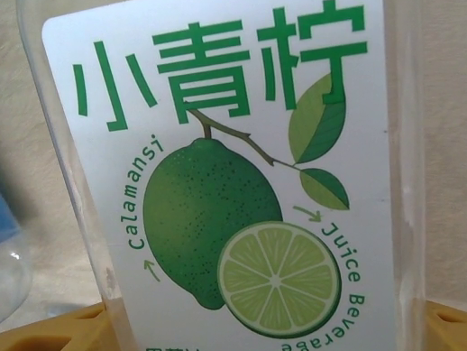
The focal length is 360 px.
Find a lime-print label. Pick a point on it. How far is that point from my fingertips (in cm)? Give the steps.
Where the fingertips would meet: at (272, 316), depth ≈ 9.4 cm
Lime-print label: at (224, 102), depth ≈ 5.7 cm
Ahead = object depth − fingertip depth = 5.7 − 9.4 = -3.7 cm
Right of the fingertips ≈ -0.8 cm
Down from the fingertips ≈ -4.8 cm
Straight-line distance = √(ahead² + right² + down²) = √((-3.7)² + (-0.8)² + (-4.8)²) = 6.1 cm
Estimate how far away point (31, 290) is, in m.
0.129
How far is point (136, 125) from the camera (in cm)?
6.1
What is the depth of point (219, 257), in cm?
6.6
